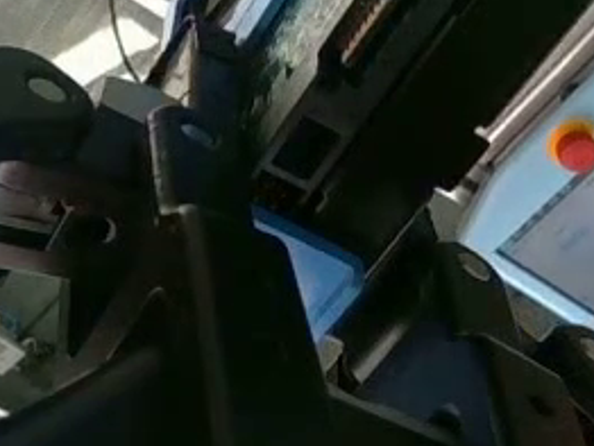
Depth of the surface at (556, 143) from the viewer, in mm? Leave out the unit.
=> 671
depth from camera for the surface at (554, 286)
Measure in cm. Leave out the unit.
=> 76.0
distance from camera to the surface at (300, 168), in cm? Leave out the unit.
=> 12.8
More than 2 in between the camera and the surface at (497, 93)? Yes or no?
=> yes
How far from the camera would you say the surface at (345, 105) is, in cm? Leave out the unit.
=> 12.1
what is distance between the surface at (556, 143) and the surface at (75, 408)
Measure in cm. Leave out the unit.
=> 63.5
